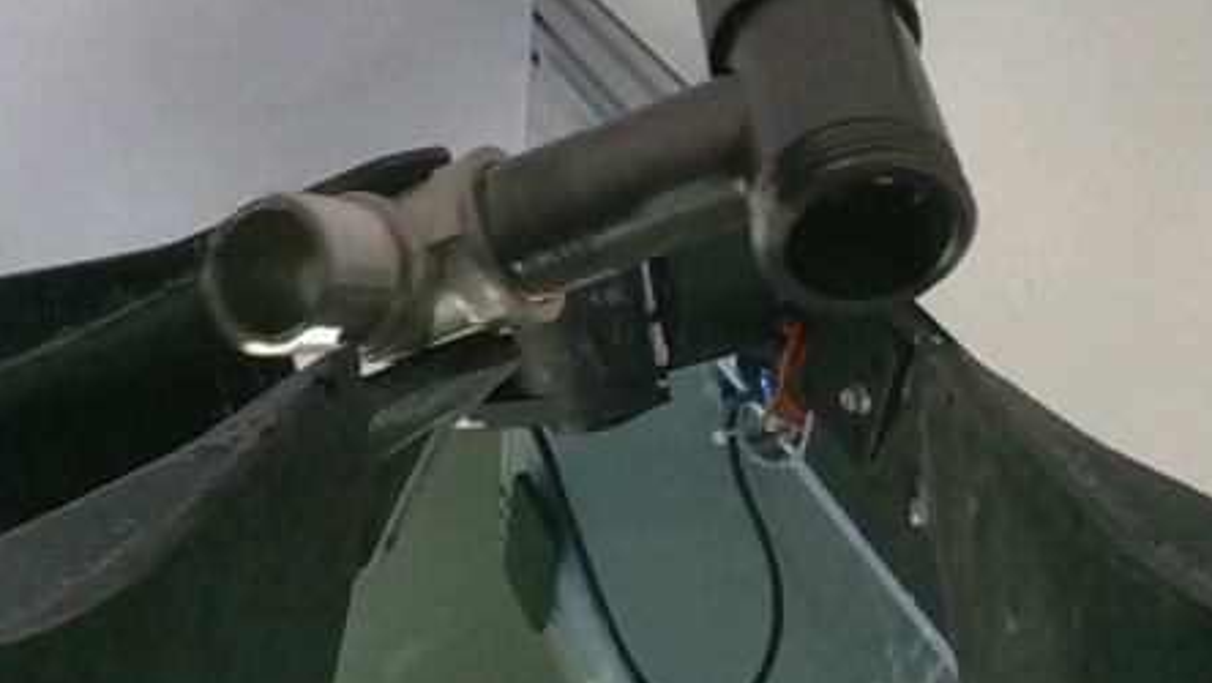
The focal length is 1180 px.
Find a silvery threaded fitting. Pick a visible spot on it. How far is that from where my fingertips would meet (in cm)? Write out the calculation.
Where the fingertips would meet: pixel (649, 369), depth ≈ 14.9 cm
Silvery threaded fitting: pixel (334, 269), depth ≈ 14.0 cm
Forward = object depth - fingertip depth = 14.0 - 14.9 = -0.9 cm
Right of the fingertips ≈ -3.7 cm
Down from the fingertips ≈ -1.3 cm
Distance = sqrt(forward^2 + right^2 + down^2) = sqrt((-0.9)^2 + (-3.7)^2 + (-1.3)^2) = 4.0 cm
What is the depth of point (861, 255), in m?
0.136
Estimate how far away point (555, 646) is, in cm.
99.9
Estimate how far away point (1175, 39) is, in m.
0.342
